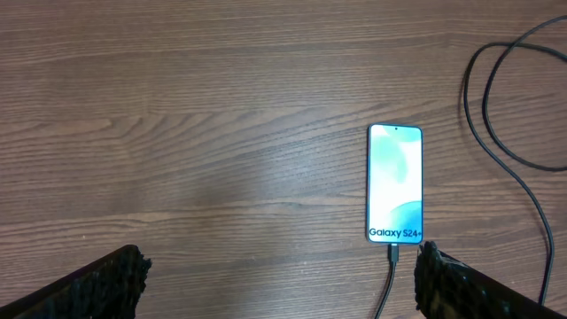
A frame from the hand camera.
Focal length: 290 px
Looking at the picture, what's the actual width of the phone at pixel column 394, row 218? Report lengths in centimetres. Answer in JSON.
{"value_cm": 7.5}
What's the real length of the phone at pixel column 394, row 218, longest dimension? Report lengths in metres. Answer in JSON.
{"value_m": 0.157}
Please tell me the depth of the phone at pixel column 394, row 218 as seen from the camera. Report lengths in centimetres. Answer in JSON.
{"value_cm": 37.7}
